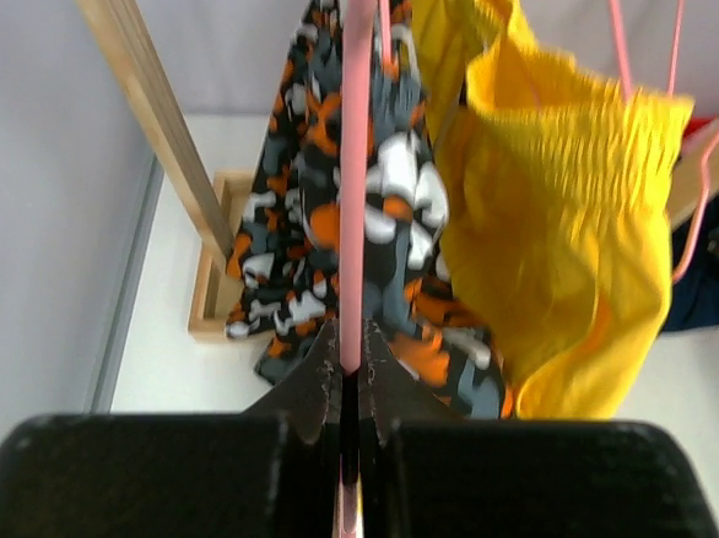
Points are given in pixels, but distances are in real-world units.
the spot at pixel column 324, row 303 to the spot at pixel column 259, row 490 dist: 19 in
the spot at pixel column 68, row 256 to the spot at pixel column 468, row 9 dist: 20 in
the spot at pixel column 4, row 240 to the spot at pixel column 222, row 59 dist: 15 in
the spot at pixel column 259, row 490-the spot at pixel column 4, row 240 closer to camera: The spot at pixel column 259, row 490
